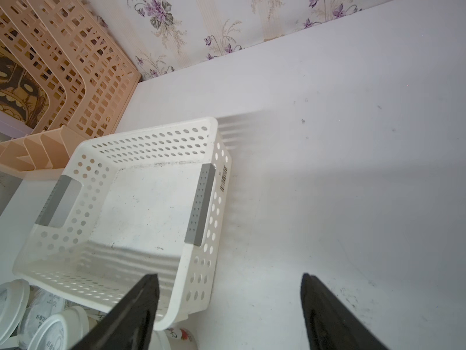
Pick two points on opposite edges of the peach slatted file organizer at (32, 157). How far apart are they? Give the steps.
True span ≈ 11.1 cm
Edges: (30, 135), (42, 179)
Span in pixels = √((42 - 30)² + (179 - 135)²) = 46 px
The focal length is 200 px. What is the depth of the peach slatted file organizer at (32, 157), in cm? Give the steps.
Depth = focal length · true span / span in pixels = 200 · 11.1 / 46 = 48.3 cm
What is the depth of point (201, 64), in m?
0.489
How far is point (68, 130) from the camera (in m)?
0.409
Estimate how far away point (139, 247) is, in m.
0.308
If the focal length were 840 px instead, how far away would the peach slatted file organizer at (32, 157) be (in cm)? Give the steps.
Depth = focal length · true span / span in pixels = 840 · 11.1 / 46 = 202.7 cm
